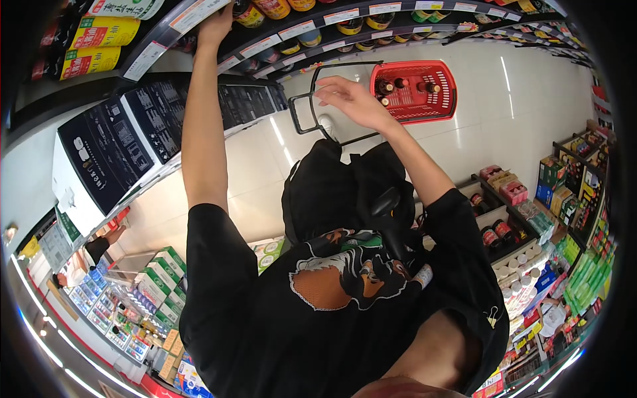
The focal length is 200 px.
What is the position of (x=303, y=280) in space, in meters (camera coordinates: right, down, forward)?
(-0.009, 0.101, 0.220)

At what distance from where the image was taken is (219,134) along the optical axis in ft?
0.97

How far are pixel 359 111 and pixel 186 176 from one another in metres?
0.29

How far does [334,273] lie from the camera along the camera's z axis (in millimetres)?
245

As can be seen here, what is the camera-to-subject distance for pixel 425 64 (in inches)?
28.65

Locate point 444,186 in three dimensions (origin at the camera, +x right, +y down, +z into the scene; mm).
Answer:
(236, -13, 307)

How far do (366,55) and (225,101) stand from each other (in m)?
0.87

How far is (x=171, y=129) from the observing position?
32.1 cm

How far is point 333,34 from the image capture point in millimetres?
597

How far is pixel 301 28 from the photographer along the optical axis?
39.9 centimetres

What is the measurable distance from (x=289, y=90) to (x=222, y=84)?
0.66 m

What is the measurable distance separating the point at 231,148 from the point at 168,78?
1183 millimetres

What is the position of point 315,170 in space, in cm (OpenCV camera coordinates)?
(1.3, -6.7, 59.9)

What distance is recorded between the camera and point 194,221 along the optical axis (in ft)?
0.81

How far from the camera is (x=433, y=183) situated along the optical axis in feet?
1.02

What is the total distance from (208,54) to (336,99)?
23.2 centimetres

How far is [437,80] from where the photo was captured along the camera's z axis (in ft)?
2.69
